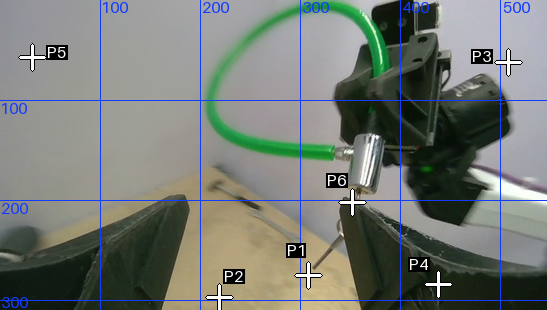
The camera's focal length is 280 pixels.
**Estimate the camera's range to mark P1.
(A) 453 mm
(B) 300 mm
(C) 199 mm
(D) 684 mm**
(D)

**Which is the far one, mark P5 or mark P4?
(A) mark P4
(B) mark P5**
(B)

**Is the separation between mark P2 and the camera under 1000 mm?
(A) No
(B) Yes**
(B)

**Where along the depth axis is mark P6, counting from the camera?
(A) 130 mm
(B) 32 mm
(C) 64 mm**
(A)

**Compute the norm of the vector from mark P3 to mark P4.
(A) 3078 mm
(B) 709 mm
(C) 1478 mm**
(B)

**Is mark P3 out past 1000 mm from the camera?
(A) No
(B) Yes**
(A)

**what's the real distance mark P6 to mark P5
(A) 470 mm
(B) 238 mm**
(A)

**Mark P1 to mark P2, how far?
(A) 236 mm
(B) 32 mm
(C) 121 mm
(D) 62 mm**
(A)

